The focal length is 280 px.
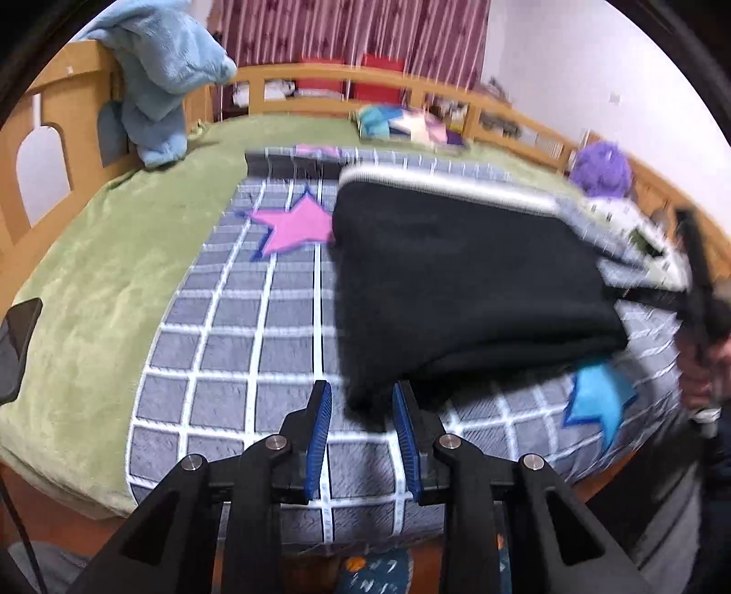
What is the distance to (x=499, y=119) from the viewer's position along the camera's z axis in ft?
5.428

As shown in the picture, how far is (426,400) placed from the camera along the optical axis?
0.173 m

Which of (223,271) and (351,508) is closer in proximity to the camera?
(351,508)

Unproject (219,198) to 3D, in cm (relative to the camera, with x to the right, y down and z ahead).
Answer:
(-21.2, -17.8, 35.7)

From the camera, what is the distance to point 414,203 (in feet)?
0.911

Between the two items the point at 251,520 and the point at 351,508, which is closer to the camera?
the point at 251,520

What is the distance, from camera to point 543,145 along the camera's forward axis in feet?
4.139

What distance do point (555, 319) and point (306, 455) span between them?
18.6 centimetres

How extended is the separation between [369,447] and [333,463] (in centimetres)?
2.3

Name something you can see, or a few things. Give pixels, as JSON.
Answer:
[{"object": "green sheet", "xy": [114, 255]}, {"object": "phone", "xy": [18, 338]}]

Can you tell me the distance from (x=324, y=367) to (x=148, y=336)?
5.59 inches

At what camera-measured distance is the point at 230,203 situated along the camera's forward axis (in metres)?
0.340

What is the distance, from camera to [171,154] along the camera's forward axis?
0.450 meters

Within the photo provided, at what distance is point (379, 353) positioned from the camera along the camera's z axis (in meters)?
0.156

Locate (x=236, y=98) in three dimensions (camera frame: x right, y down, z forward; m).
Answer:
(-0.820, -1.444, 1.303)

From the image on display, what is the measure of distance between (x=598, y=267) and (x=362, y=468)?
15.09 inches

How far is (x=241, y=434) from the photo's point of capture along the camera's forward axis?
5.56 inches

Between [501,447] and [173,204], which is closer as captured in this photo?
[501,447]
